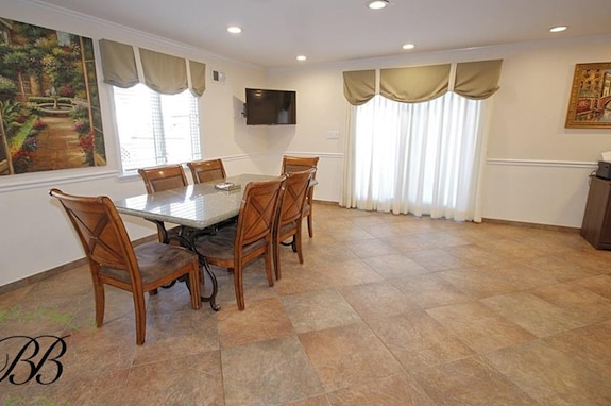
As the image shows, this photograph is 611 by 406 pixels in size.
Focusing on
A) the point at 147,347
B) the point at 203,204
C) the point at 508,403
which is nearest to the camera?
the point at 508,403

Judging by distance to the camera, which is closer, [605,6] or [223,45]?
[605,6]

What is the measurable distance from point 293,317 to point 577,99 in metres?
4.14

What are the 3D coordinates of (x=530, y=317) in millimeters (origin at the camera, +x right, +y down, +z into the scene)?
(1592, 806, 2233)

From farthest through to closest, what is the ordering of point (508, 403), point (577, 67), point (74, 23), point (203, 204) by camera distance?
point (577, 67), point (74, 23), point (203, 204), point (508, 403)

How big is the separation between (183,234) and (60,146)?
1.50m

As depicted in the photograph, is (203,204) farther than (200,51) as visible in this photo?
No

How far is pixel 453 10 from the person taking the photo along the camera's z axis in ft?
8.63

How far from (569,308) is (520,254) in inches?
41.8

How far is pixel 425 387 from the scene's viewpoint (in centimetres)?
162

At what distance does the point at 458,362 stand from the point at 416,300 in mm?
653

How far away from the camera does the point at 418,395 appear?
5.16ft

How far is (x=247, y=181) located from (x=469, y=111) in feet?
10.3

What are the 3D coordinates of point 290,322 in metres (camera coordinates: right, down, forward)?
(-0.11, 0.83, 2.12)

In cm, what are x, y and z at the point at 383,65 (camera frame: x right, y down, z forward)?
(114, -204, 447)

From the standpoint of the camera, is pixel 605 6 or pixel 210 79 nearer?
pixel 605 6

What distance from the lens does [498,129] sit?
4.07m

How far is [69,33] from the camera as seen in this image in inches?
102

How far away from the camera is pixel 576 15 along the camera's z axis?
2808 mm

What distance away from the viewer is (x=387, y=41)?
3617 millimetres

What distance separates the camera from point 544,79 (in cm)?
376

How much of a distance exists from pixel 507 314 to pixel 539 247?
1757 mm

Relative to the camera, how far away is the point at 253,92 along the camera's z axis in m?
4.63
